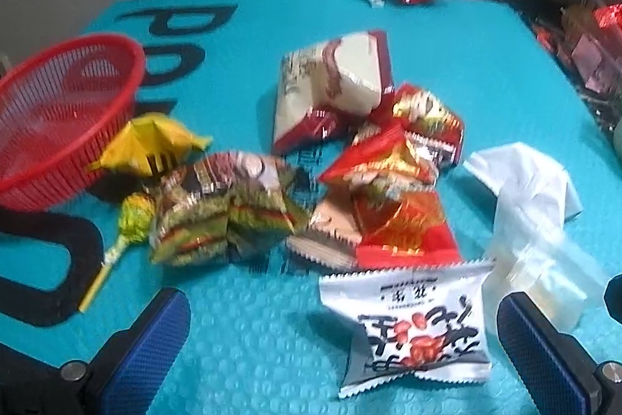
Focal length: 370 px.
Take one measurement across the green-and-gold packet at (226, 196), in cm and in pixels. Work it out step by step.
Physical size ≈ 5.5 cm
Edges: (220, 152), (235, 259)
Apparent size = √((235 - 220)² + (259 - 152)²) = 108 px
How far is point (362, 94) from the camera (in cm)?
22.6
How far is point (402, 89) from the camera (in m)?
0.240
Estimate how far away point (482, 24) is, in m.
0.395
